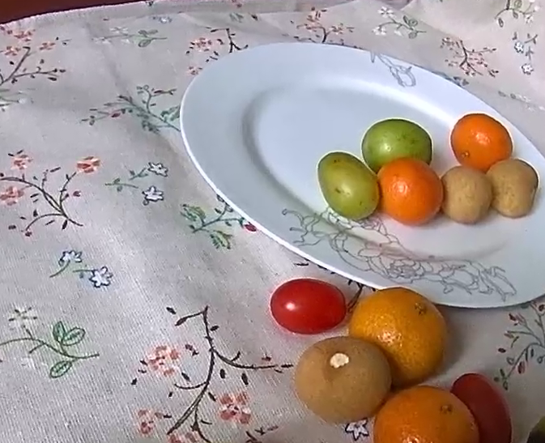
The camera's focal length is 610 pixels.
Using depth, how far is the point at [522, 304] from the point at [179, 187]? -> About 15.7 centimeters apart.
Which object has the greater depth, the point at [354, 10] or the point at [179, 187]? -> That's the point at [354, 10].
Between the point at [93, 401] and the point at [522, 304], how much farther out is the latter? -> 7.1 centimeters.
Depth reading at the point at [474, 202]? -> Roughly 26.8 centimeters.
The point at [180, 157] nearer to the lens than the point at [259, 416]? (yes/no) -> no
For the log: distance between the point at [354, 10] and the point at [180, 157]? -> It comes to 23.4 centimeters.
